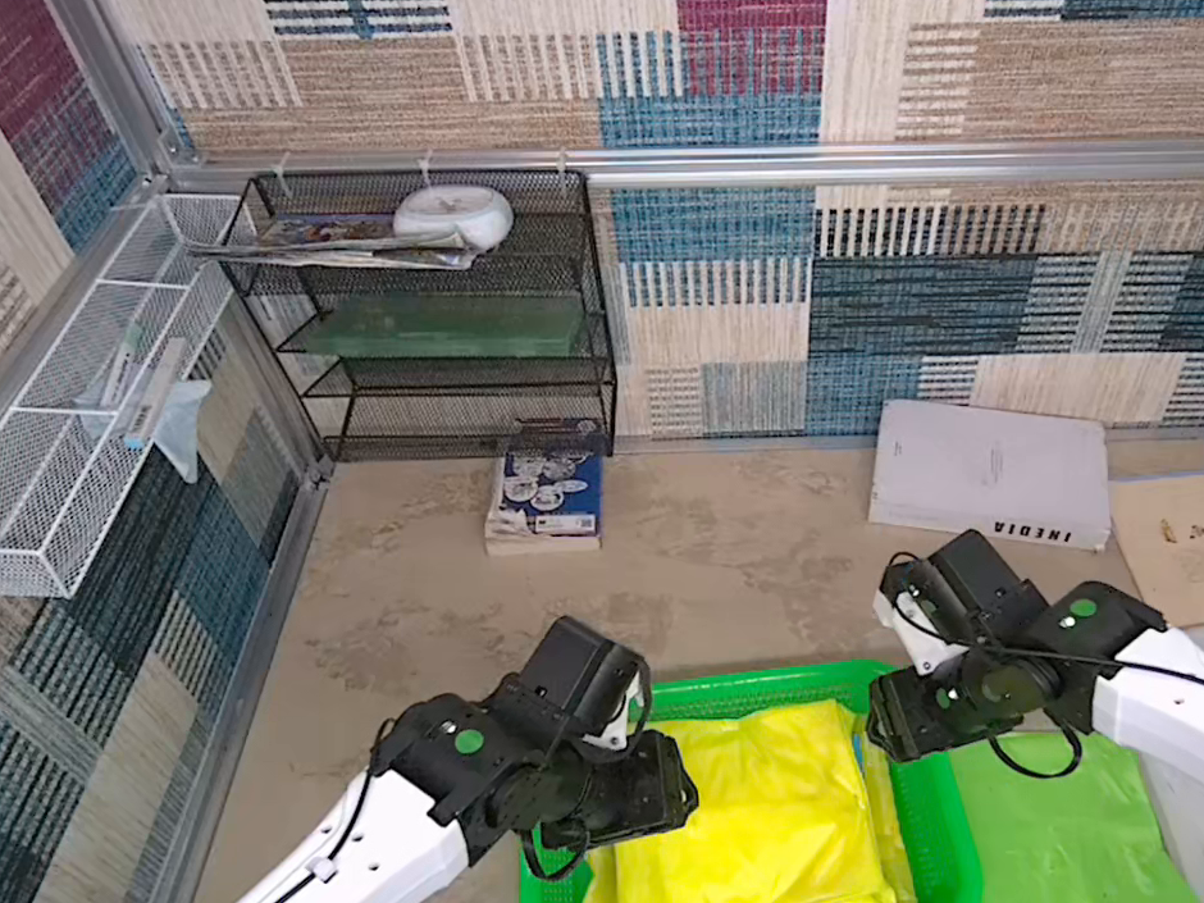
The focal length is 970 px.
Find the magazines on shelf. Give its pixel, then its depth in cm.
(357, 238), 94.5 cm
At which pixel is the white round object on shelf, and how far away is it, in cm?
(483, 217), 90.2 cm
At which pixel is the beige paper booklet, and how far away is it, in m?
(1187, 546), 1.113 m
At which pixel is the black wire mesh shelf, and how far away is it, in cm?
(454, 306), 108.5 cm
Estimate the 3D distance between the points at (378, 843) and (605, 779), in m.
0.183
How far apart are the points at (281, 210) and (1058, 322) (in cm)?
85.5
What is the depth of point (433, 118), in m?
0.930
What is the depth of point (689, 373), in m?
1.193
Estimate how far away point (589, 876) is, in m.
0.848
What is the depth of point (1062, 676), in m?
0.572
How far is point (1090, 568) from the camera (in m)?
1.101
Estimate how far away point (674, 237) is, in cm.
104.5
